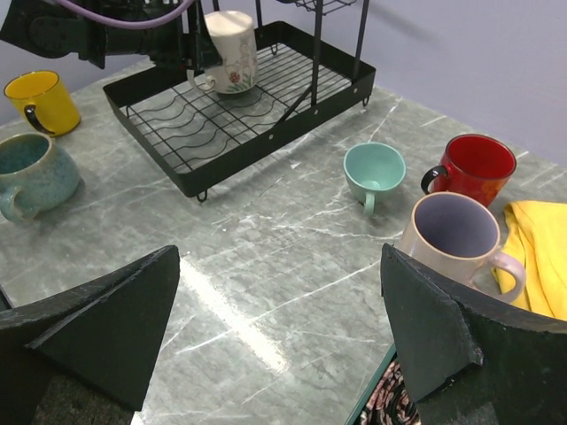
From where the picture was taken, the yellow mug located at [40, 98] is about 0.579 meters away.
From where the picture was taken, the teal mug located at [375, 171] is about 0.527 meters away.
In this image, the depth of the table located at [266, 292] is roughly 0.437 meters.
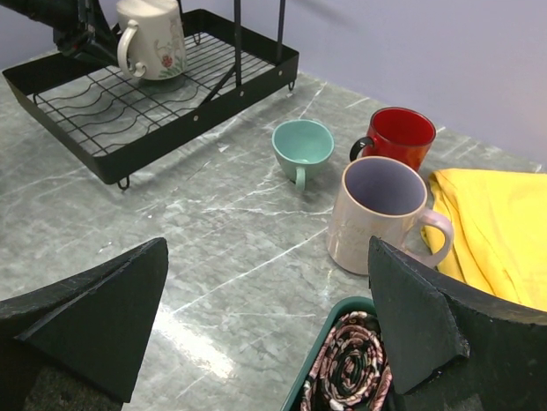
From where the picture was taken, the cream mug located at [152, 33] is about 0.574 meters away.
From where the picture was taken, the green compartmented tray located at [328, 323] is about 0.290 meters away.
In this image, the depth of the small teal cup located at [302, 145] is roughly 0.520 meters.
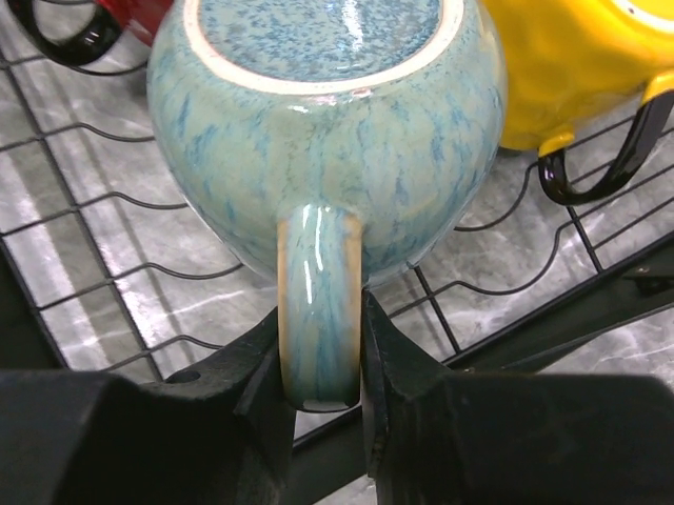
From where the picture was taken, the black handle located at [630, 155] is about 0.163 meters away.
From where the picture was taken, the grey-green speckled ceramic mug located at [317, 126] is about 0.087 meters away.
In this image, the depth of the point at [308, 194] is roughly 0.092 meters.
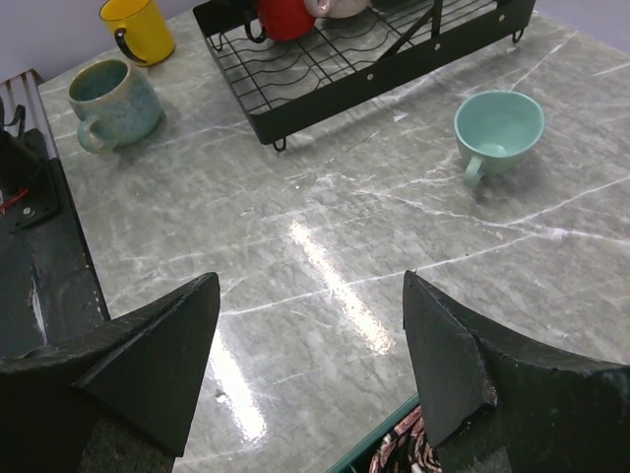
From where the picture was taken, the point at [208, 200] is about 0.482 meters away.
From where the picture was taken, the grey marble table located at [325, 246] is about 0.420 meters away.
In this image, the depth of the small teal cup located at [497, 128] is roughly 0.432 meters.
